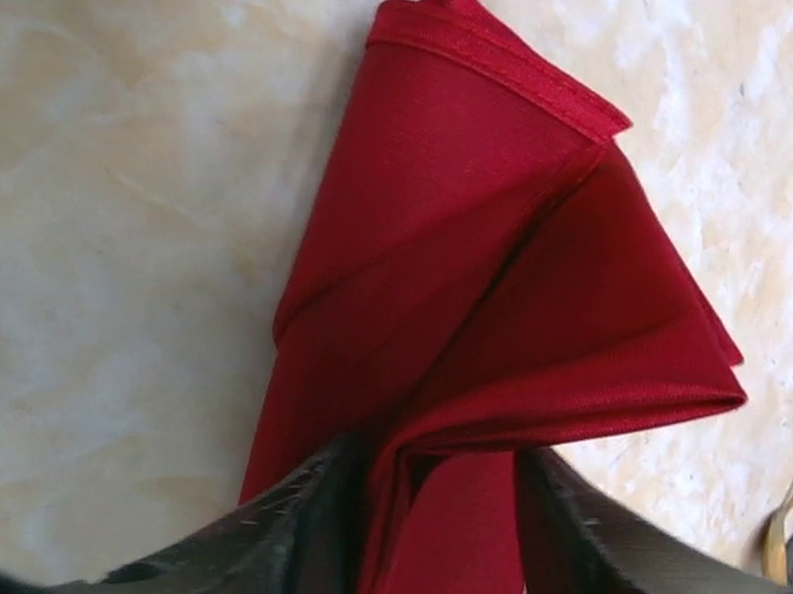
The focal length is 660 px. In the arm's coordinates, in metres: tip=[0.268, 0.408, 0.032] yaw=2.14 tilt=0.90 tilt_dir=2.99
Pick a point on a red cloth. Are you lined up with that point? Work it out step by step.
Red cloth: at (496, 322)
Spot straight below the gripper: (432, 441)
Gap right in the picture: about 0.008 m
Gap up in the picture: about 0.028 m
Picture right, in the arm's axes = (cos(yaw), sin(yaw)) = (cos(2.14), sin(2.14)) = (-0.539, 0.842)
Picture up, in the arm's axes = (-sin(yaw), cos(yaw)) = (-0.842, -0.539)
Move = gap right * picture right + gap up * picture up = 0.008 * (-0.539, 0.842) + 0.028 * (-0.842, -0.539) = (-0.028, -0.008) m
Target = tip + move = (0.268, 0.408) + (-0.028, -0.008) = (0.240, 0.400) m
Distance to move = sqrt((-0.028)^2 + (-0.008)^2) = 0.029 m
Lined up (within 0.02 m)? 0.029 >= 0.02, so no
